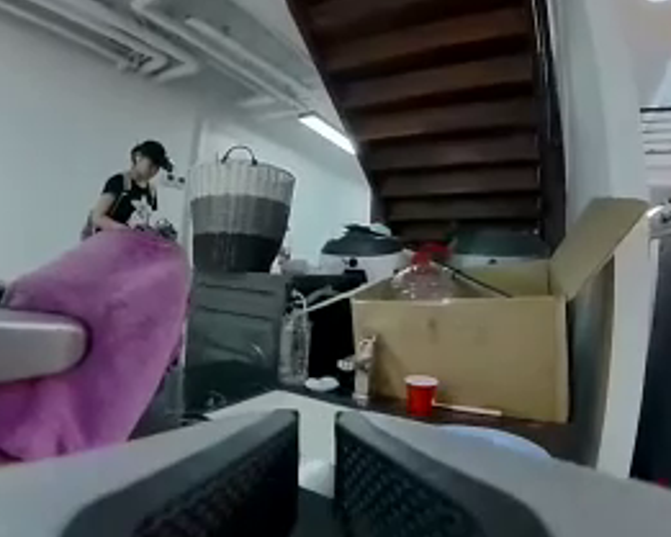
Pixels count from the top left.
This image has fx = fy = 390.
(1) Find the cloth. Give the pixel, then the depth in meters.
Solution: x=104, y=343, 0.17 metres
